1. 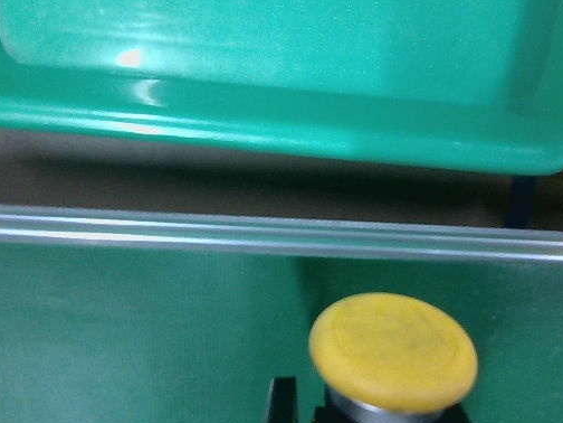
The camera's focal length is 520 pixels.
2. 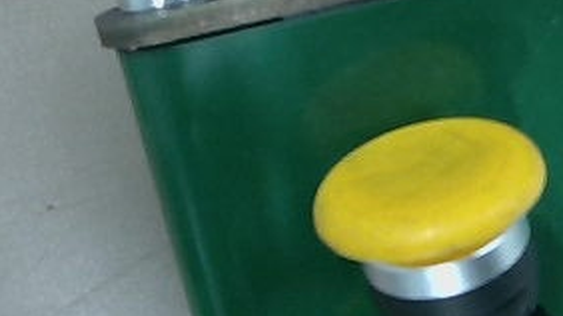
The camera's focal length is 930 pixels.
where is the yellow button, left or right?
right
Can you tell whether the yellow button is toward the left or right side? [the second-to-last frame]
right
